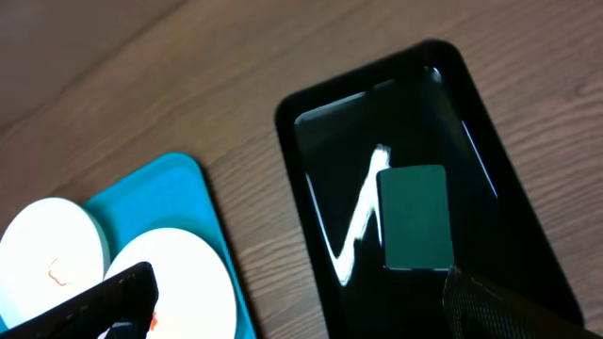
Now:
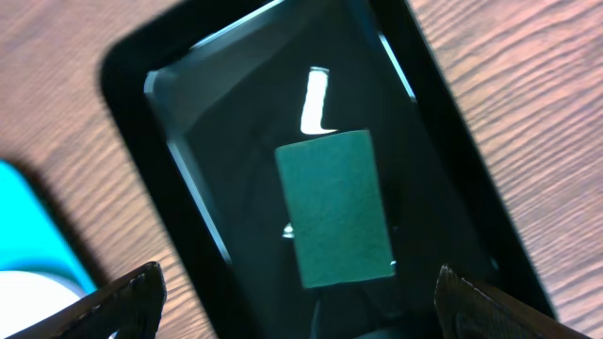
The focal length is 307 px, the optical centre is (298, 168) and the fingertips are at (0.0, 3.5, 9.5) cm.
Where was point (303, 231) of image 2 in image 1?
[392, 226]
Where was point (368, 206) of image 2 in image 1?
[440, 215]
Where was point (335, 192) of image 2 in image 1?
[418, 203]
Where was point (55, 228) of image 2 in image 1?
[213, 208]
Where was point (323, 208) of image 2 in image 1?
[408, 212]
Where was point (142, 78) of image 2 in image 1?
[296, 116]
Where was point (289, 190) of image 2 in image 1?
[386, 199]
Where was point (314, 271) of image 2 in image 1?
[397, 256]
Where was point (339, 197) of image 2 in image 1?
[420, 206]
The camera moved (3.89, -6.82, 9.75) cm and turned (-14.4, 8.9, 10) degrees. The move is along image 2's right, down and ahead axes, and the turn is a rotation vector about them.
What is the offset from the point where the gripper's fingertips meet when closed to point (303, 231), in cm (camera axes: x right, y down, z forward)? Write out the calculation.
In image 1: (392, 226)
Lens distortion: small
With the camera's turn undone = (392, 226) rotated by (14.4, -8.9, -10) degrees = (343, 135)
Disparity in y = 135 - 231 = -96 px
Pixels from centre = 135 - 168 = -33 px
Depth = (focal length * move down - pixels from centre * move ahead) / disparity = (307 * (-6.82) - (-33) * 9.75) / (-96) = (-2093.74 - (-321.75)) / (-96) = -1771.99 / (-96) = 18.5 cm
Right of the camera = (x - centre x) * depth / focal length = (303 - 298) * 18.5 / 307 = 0.3 cm
Down from the camera = (y - centre y) * depth / focal length = (231 - 168) * 18.5 / 307 = 3.8 cm
From the fingertips = (right, down, depth) - fingertips = (0.3, 3.8, 18.5) - (0.0, 3.5, 9.5) = (0.3, 0.3, 9.0) cm
Between the fingers? no
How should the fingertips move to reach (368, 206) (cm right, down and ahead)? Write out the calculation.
In image 1: (440, 215)
Lens distortion: small
With the camera's turn undone = (440, 215) rotated by (14.4, -8.9, -10) degrees = (385, 117)
Disparity in y = 117 - 206 = -89 px
Pixels from centre = 117 - 168 = -51 px
Depth = (focal length * move down - pixels from centre * move ahead) / disparity = (307 * (-6.82) - (-51) * 9.75) / (-89) = (-2093.74 - (-497.25)) / (-89) = -1596.49 / (-89) = 17.9 cm
Right of the camera = (x - centre x) * depth / focal length = (368 - 298) * 17.9 / 307 = 4.1 cm
Down from the camera = (y - centre y) * depth / focal length = (206 - 168) * 17.9 / 307 = 2.2 cm
From the fingertips = (right, down, depth) - fingertips = (4.1, 2.2, 17.9) - (0.0, 3.5, 9.5) = (4.1, -1.3, 8.4) cm
Between the fingers? no
